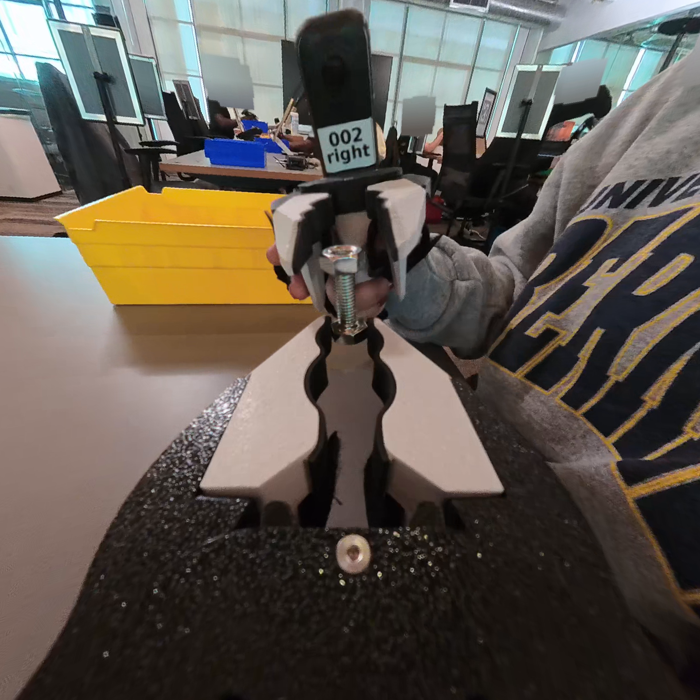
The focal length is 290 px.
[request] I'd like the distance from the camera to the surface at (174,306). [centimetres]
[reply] 37.3 cm
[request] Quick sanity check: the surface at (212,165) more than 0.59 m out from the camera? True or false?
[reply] true
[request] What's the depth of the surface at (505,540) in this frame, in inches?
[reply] 2.2 in
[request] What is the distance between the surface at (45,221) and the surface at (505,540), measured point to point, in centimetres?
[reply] 392.1 cm
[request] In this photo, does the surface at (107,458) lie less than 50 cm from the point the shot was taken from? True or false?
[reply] true
